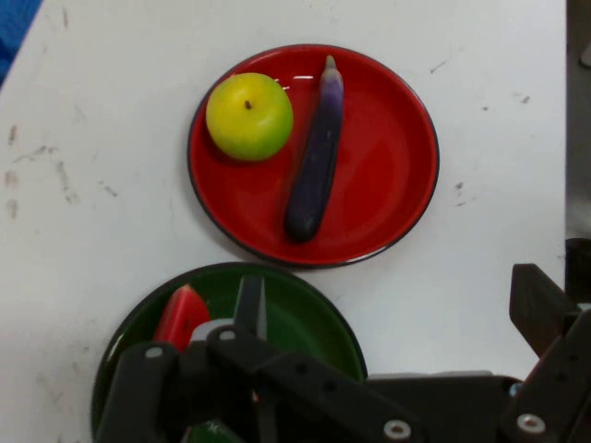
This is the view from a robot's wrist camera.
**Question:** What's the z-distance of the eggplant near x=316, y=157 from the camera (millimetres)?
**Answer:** 509 mm

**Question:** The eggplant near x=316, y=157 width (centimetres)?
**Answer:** 3 cm

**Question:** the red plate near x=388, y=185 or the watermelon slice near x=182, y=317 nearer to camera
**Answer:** The watermelon slice

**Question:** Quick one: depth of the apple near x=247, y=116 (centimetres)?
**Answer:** 50 cm

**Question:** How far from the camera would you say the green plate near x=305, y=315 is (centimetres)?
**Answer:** 47 cm

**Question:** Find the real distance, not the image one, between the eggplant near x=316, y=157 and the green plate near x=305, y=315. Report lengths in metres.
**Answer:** 0.14 m

